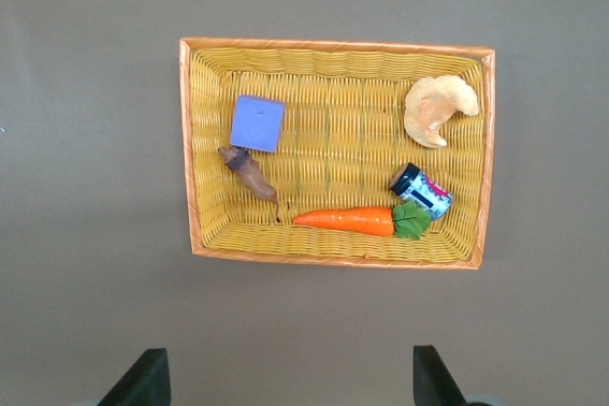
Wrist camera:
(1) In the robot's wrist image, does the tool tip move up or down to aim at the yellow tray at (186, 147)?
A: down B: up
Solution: B
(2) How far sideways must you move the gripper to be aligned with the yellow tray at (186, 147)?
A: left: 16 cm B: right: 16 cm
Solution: A
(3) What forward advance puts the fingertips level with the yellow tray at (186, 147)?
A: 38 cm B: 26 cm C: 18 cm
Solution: A
